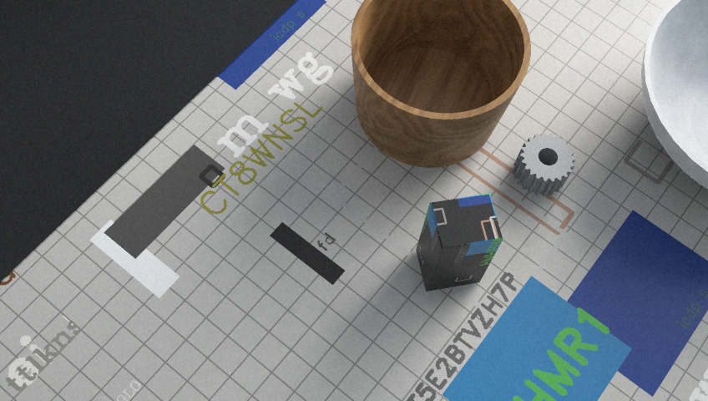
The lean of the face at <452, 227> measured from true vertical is 90°.
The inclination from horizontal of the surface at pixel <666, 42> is 58°.
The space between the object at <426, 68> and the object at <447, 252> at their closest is 4 cm.
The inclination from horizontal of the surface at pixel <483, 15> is 85°.
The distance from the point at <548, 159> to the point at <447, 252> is 12 cm.
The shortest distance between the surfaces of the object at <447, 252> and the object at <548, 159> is 5 cm.
